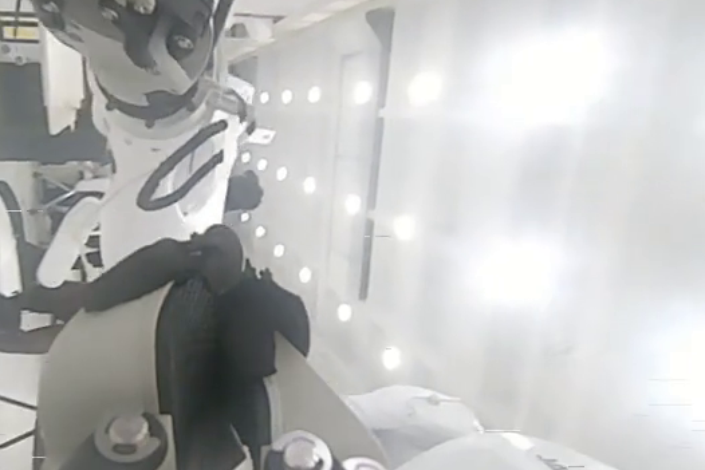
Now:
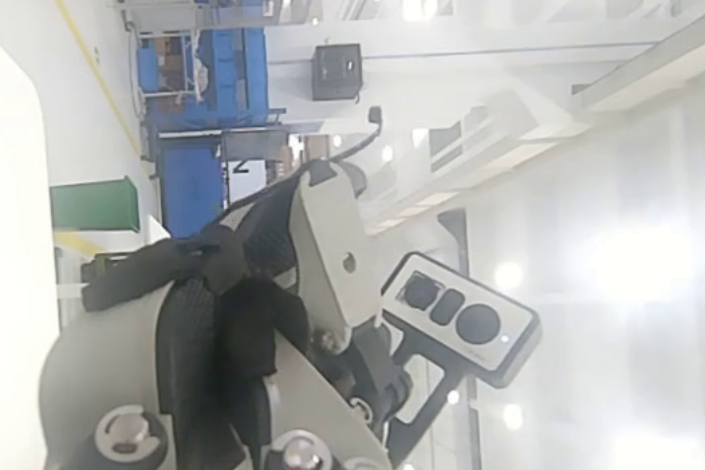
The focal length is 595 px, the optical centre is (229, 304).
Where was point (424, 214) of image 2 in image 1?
[352, 10]
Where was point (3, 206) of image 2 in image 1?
out of view
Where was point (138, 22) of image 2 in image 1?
out of view
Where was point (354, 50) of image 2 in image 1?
out of view
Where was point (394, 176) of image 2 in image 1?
out of view
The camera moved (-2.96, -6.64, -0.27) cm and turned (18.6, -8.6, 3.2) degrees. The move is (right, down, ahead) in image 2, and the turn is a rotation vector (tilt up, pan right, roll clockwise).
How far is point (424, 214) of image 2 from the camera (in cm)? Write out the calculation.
Match in image 1: (352, 10)
Lens distortion: small
With the camera's turn undone = (352, 10) rotated by (-18.6, 8.6, -3.2) degrees = (421, 209)
Disparity in y = 209 - 214 = -5 px, too small to triangulate
Depth ≈ 780.5 cm
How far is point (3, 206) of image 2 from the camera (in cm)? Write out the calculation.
Match in image 1: out of view, so can't triangulate
Depth ≈ 64.5 cm
